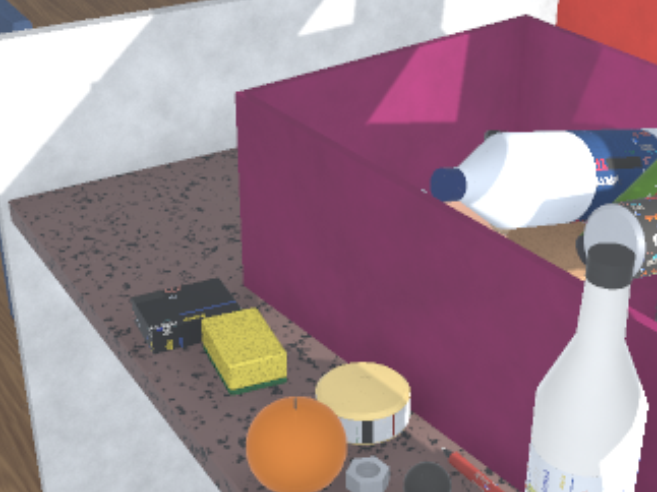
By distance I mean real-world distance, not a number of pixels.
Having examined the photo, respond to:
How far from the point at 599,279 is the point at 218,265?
0.651 metres

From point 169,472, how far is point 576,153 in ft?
3.024

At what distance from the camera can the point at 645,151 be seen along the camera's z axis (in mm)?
1164

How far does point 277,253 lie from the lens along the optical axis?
1218 millimetres

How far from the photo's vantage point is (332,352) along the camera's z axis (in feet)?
3.902

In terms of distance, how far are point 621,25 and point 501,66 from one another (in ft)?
1.162

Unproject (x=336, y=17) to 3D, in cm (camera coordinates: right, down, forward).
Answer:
(1.1, -29.7, 158.8)

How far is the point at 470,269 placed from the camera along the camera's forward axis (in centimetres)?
97.3

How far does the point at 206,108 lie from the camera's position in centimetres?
154.9

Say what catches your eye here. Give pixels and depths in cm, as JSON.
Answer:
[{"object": "sponge", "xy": [245, 350], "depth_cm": 113.3}, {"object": "box", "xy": [180, 314], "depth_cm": 119.8}, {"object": "marker", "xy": [481, 480], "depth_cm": 100.6}]

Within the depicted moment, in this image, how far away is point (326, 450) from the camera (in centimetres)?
97.2

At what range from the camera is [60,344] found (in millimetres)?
1592

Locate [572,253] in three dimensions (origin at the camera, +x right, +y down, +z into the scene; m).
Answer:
(0.231, 0.007, 1.136)

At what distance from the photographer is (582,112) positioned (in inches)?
53.50
